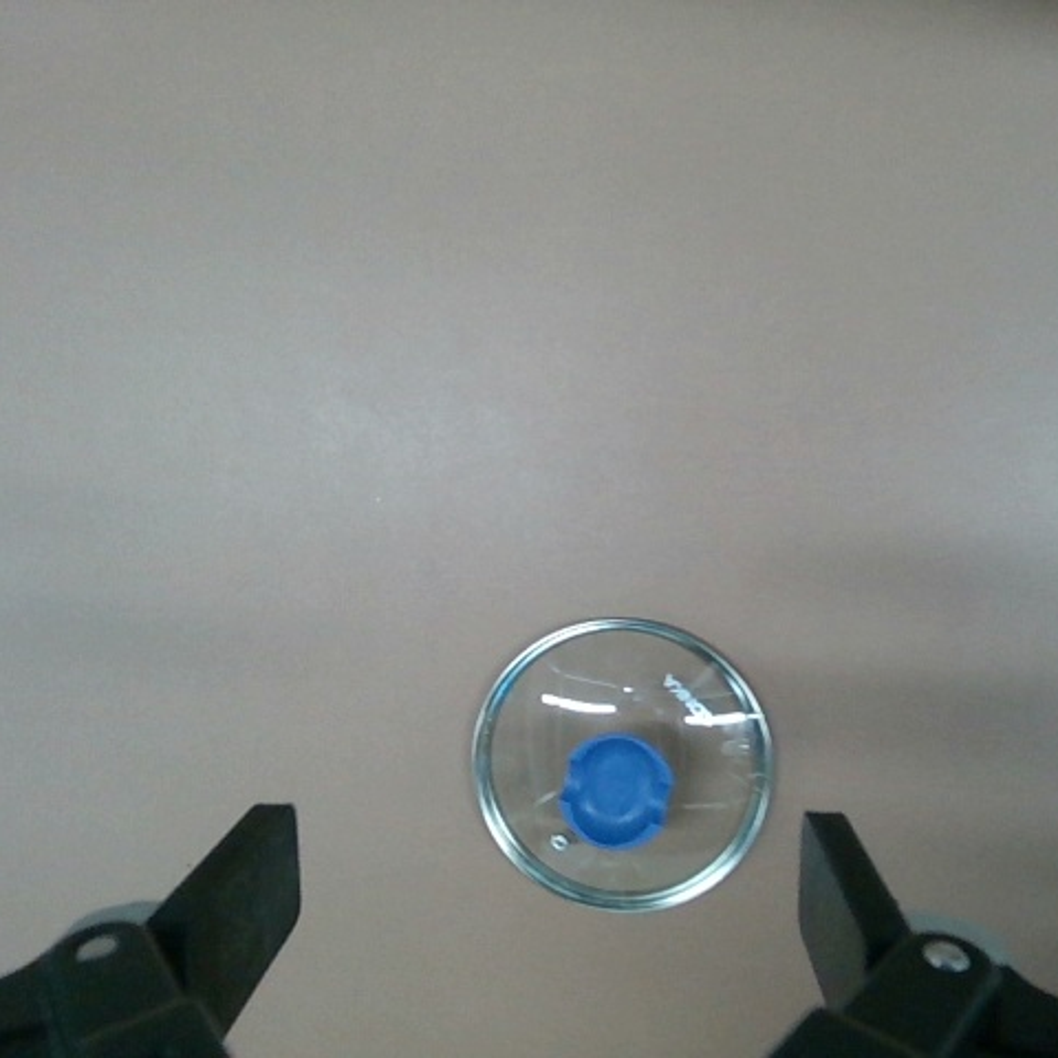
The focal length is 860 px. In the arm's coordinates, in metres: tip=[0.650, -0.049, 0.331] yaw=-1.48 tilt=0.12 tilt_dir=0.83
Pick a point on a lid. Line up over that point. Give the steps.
Lid: at (618, 792)
Going straight down, the gripper lands at: (633, 645)
Gap right in the image ≈ -0.007 m
Gap up in the image ≈ -0.069 m
Image right, in the arm's axes = (cos(yaw), sin(yaw)) = (cos(-1.48), sin(-1.48)) = (0.091, -0.996)
Image up, in the arm's axes = (-sin(yaw), cos(yaw)) = (0.996, 0.091)
Move = gap right × image right + gap up × image up = -0.007 × (0.091, -0.996) + (-0.069) × (0.996, 0.091) = (-0.069, 0.001) m
Target = tip + move = (0.650, -0.049) + (-0.069, 0.001) = (0.581, -0.048) m
Length of the move = √((-0.069)² + 0.001²) = 0.069 m
Lined up to begin with (within 0.02 m)? 0.069 ≥ 0.02, so no
